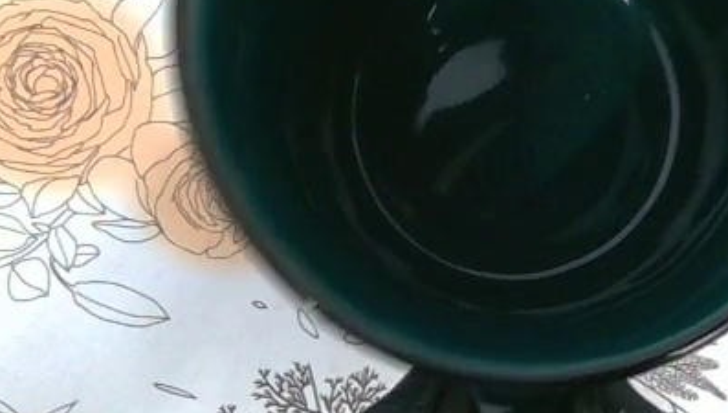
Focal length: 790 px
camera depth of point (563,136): 5.3 inches
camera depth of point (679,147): 5.0 inches
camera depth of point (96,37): 7.4 inches
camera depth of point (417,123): 5.6 inches
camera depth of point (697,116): 4.9 inches
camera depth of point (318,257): 4.5 inches
